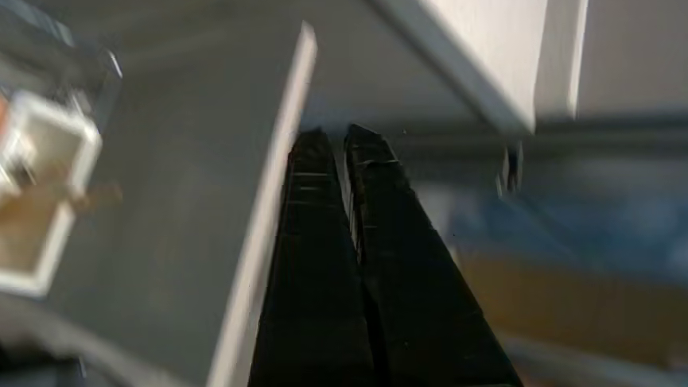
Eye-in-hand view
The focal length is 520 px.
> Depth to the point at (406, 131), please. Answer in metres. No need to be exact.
It's 0.68 metres away.
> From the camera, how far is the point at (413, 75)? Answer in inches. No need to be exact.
It's roughly 21 inches from the lens.
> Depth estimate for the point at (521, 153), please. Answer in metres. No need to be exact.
I'd say 0.66 metres.
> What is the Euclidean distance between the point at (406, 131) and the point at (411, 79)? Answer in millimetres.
About 134 millimetres apart.
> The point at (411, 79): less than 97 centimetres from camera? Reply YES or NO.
YES.
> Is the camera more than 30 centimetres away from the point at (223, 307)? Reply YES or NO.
YES.
